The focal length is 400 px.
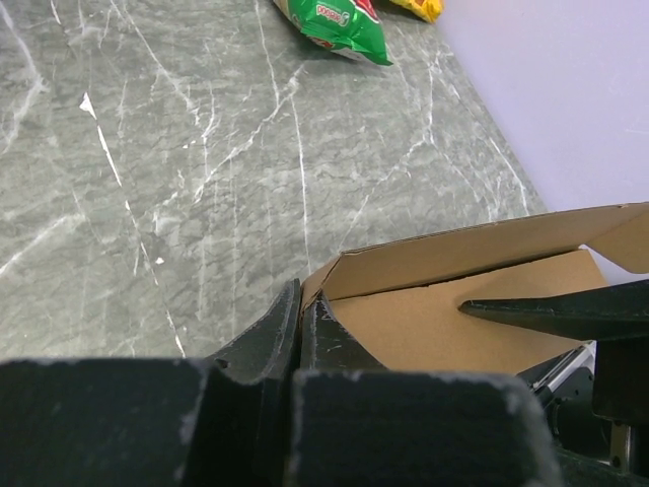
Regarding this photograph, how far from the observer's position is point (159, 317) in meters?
0.318

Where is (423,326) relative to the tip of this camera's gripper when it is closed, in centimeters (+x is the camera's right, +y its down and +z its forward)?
(5.7, 2.3, 5.2)

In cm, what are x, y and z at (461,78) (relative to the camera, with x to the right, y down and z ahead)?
(24.0, -28.9, 68.2)

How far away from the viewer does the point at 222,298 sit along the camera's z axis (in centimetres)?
34.7

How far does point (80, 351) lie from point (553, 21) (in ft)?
2.457

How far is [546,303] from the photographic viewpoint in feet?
0.628

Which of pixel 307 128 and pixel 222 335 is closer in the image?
pixel 222 335

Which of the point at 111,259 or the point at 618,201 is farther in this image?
the point at 618,201

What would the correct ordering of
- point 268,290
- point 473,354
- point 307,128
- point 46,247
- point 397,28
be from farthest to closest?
1. point 397,28
2. point 307,128
3. point 268,290
4. point 46,247
5. point 473,354

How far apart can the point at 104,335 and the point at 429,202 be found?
396mm

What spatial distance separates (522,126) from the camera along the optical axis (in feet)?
2.217

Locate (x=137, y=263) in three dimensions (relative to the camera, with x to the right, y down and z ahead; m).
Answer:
(-0.153, 0.014, 0.326)

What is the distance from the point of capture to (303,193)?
43.1 cm

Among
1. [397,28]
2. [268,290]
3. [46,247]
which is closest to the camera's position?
[46,247]

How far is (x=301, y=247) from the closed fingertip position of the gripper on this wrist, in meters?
0.255

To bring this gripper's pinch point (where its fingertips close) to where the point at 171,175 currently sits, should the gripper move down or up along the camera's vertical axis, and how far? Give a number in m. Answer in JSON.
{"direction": "up", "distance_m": 0.084}

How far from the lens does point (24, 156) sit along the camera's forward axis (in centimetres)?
31.8

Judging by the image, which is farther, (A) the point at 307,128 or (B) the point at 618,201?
(B) the point at 618,201

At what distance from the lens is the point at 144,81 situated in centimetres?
39.5

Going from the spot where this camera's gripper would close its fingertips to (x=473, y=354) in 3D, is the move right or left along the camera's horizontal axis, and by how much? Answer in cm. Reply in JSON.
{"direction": "right", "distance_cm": 8.5}

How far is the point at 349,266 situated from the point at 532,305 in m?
0.104

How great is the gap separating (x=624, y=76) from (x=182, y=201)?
617 millimetres

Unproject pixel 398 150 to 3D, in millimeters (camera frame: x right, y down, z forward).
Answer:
(100, -127, 530)

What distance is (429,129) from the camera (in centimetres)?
58.1

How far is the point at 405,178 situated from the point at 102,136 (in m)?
0.344

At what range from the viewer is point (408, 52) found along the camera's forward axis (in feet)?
2.086

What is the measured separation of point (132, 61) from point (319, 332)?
1.359ft
